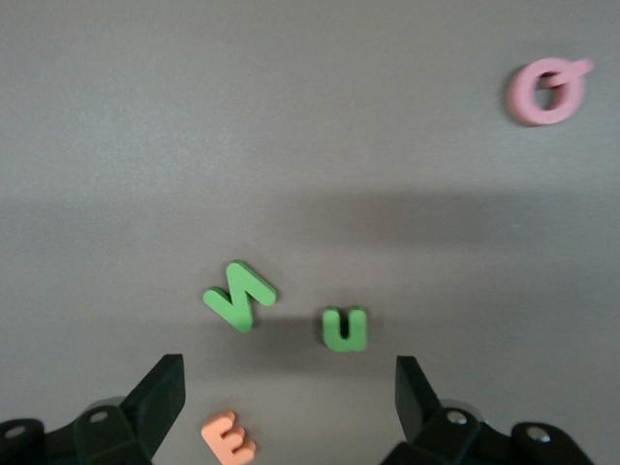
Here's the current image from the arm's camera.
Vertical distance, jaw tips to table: 5.3 centimetres
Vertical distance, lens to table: 20.6 centimetres
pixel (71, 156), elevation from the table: 0.0 centimetres
